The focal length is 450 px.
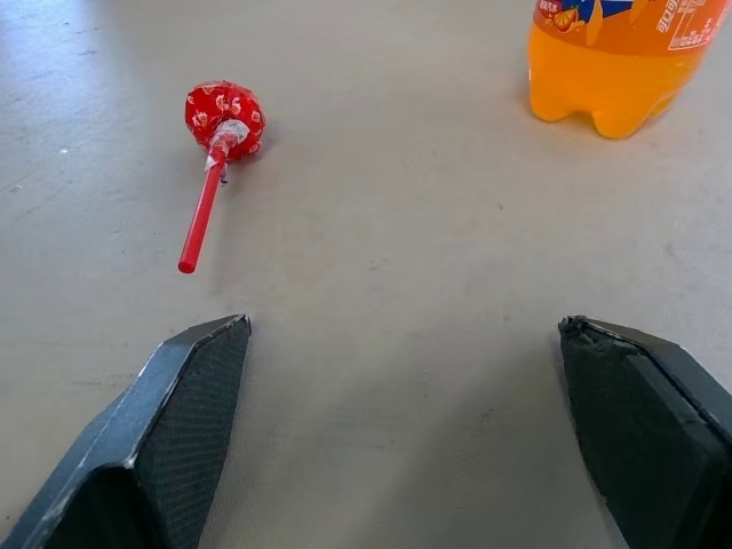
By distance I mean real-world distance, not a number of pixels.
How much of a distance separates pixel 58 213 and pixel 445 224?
0.12 metres

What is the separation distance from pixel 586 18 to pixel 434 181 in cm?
7.0

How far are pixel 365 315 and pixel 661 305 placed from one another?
0.08 metres

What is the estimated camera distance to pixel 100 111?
0.609ft

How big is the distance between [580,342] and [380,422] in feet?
0.14

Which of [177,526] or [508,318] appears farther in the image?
[508,318]

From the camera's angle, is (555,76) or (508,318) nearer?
(508,318)

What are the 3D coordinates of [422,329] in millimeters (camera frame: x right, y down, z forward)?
(15, 14, 110)

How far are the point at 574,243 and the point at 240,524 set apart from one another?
111 millimetres

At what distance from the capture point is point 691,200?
14.1 cm

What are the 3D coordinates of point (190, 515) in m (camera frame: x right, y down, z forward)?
(-0.026, 0.038, 0.069)

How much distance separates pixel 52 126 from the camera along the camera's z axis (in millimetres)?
178

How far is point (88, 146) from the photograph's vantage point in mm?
168

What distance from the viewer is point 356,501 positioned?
8.5 centimetres

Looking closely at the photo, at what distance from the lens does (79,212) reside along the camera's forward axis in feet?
0.47

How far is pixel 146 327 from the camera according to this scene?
0.11 meters

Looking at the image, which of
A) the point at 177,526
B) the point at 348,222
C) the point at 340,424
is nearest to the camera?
the point at 177,526

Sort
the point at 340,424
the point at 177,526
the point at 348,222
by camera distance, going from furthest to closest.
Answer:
the point at 348,222
the point at 340,424
the point at 177,526

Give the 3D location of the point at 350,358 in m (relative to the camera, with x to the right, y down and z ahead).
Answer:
(-0.002, 0.020, 0.106)

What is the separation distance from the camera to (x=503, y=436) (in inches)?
3.63

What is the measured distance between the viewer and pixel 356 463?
0.294 ft

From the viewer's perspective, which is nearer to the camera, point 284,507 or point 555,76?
point 284,507

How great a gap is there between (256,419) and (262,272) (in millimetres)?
42
